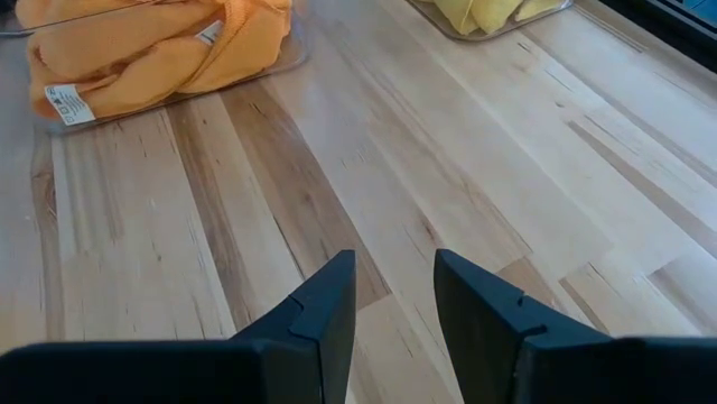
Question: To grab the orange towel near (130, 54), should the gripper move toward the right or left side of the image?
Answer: left

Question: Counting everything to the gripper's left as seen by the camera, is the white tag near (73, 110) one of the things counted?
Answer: yes

